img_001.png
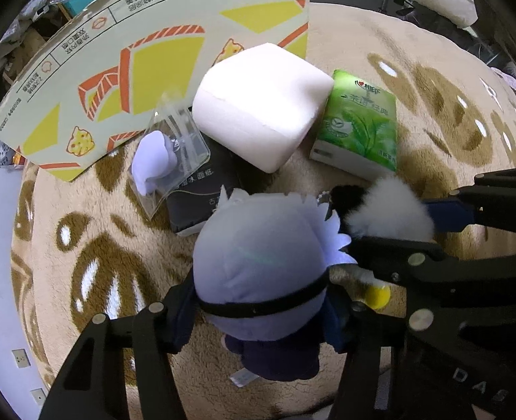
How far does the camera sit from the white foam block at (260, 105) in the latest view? ~7.5 centimetres
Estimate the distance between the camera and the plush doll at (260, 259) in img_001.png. ~6.9 centimetres
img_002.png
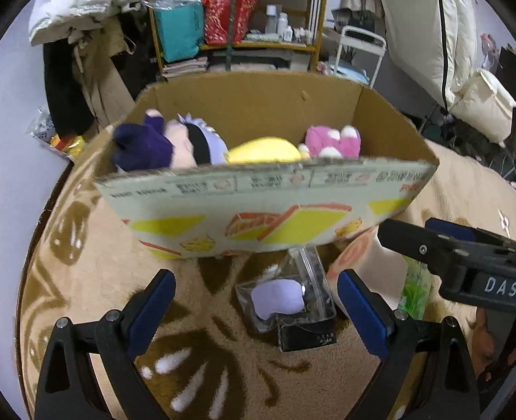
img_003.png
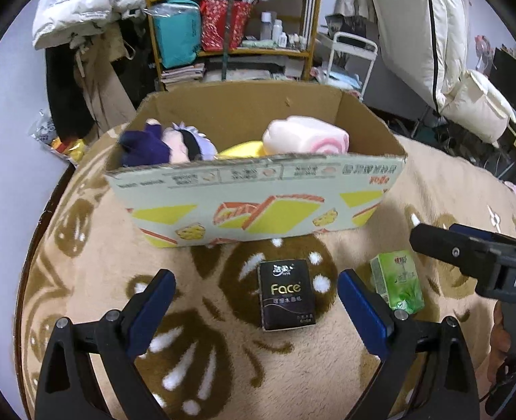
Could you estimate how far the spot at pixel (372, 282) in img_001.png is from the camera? ~9.9 centimetres
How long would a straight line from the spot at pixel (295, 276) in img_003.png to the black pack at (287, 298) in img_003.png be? ~2.3 centimetres
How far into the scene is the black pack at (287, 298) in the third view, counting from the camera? ~16.6 centimetres
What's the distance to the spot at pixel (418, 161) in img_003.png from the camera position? ~33.1 centimetres
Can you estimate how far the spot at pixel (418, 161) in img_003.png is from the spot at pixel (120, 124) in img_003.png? ~113.5 centimetres
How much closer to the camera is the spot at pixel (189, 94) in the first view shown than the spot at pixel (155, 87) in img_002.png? 3.8 centimetres
